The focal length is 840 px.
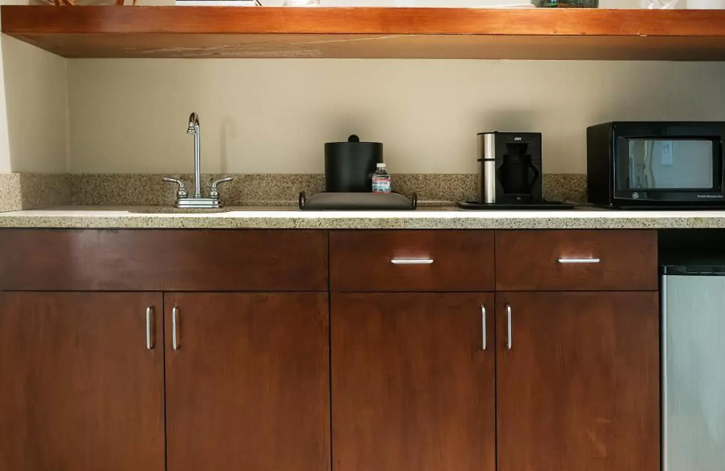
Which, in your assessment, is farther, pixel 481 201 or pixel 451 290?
pixel 481 201

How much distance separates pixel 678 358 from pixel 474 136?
1071 millimetres

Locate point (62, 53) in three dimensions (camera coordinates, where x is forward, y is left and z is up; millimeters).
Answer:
(2790, 958, 584)

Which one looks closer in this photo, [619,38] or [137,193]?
[619,38]

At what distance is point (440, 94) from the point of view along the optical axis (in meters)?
2.83

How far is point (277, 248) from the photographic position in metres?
2.20

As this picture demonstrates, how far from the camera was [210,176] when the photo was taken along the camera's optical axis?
2.86 metres

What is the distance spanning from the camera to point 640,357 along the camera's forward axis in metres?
2.14

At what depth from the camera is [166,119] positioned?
288cm

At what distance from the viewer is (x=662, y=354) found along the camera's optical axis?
6.99 feet

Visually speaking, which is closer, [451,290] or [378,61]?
[451,290]

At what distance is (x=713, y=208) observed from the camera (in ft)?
8.01

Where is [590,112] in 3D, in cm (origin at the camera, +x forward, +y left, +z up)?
(281, -77, 42)

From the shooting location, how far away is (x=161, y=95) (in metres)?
2.88

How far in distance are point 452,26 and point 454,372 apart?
962 millimetres

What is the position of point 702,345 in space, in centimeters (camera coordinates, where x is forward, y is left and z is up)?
(210, -87, -28)

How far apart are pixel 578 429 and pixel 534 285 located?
39 centimetres

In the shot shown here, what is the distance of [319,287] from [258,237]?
0.20 metres

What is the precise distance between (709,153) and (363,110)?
112 cm

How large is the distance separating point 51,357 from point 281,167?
97cm

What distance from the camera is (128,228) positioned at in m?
2.22
